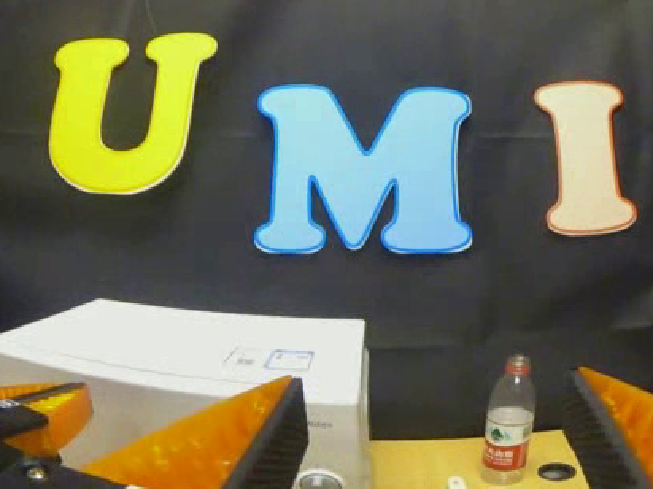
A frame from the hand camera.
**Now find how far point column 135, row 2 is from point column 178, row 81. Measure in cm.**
Around 22.3 cm.

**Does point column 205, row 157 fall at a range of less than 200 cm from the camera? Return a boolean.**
True

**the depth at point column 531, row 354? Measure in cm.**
Around 77.3 cm.

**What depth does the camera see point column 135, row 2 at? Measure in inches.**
Around 31.9 in.

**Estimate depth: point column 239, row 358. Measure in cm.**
Around 55.0 cm.

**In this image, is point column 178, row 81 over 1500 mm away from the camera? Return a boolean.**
False

